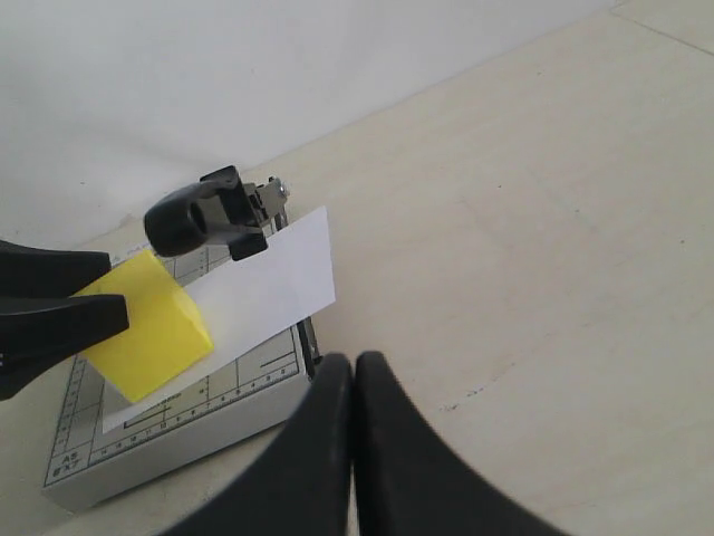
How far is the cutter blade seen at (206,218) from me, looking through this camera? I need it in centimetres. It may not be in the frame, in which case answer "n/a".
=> 20.7 cm
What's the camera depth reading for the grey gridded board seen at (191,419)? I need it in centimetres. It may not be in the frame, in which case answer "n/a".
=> 32.9 cm
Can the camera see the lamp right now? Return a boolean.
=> false
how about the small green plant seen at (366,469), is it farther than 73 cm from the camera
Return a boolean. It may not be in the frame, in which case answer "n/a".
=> n/a
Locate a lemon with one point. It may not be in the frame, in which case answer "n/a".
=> n/a
